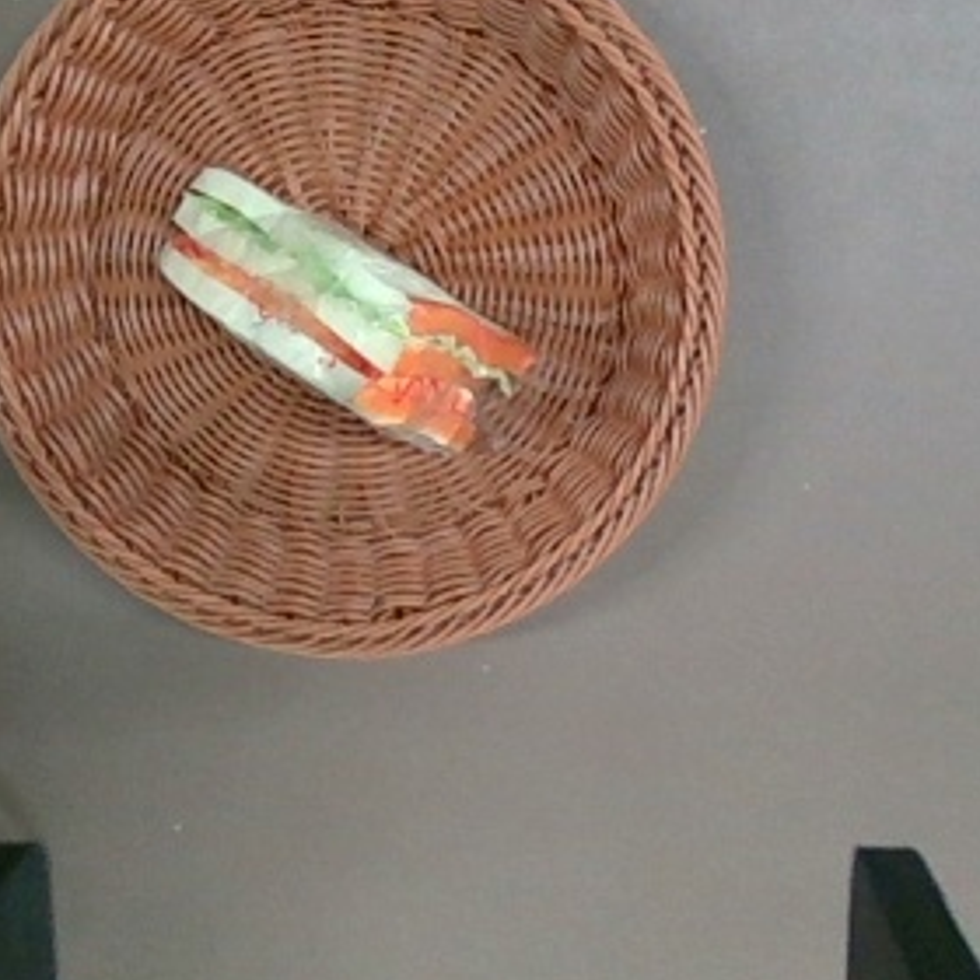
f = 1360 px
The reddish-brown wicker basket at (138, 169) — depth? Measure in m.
0.550
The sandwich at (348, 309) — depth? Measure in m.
0.458
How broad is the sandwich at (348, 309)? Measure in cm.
5.1
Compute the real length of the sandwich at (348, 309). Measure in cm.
14.2
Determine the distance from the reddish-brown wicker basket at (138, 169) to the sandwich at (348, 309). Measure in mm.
150
